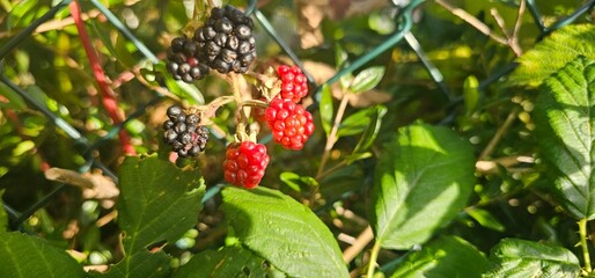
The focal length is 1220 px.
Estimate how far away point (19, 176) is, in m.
0.470
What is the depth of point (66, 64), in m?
0.465
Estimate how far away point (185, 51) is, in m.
0.384
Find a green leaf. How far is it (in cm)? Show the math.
Pixel: (420, 184)
Endpoints: (386, 247), (450, 130)
Size in the image = sqrt((450 - 386)**2 + (247 - 130)**2) = 133 px
Real size ~ 4.7 cm
Depth = focal length * real size / size in the image = 1220 * 4.7 / 133 = 43.1 cm
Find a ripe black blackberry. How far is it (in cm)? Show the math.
Pixel: (227, 41)
Endpoints: (222, 8), (230, 71)
Size in the image = sqrt((230 - 222)**2 + (71 - 8)**2) = 64 px
Real size ~ 2.0 cm
Depth = focal length * real size / size in the image = 1220 * 2.0 / 64 = 38.1 cm
